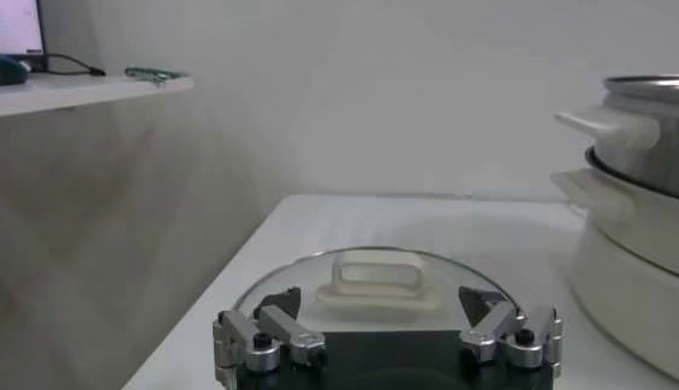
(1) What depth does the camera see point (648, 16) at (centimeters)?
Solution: Approximately 55.1cm.
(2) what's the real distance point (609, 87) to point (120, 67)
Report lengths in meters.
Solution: Estimated: 0.742m.
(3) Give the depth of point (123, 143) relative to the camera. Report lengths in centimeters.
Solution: Close to 75.5cm.
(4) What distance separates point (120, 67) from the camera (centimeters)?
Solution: Close to 71.6cm.
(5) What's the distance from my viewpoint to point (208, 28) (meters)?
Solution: 0.667m or so.
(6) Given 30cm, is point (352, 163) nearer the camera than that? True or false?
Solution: False.
